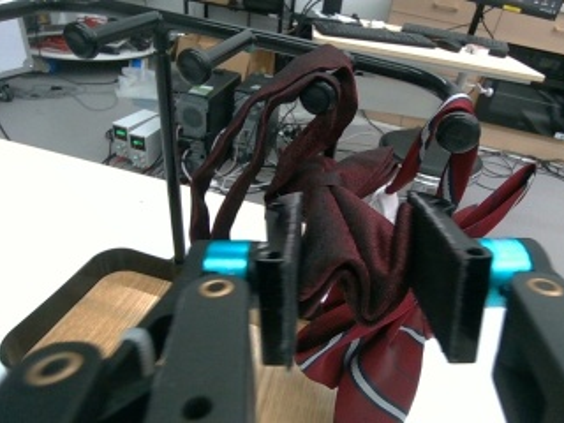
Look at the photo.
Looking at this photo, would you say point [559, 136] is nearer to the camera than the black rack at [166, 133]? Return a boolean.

false

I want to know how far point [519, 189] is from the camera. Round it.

approx. 15cm

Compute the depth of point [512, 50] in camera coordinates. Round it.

approx. 200cm

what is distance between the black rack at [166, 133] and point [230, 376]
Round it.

approx. 19cm

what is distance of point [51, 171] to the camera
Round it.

approx. 41cm

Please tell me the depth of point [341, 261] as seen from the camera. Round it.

approx. 9cm

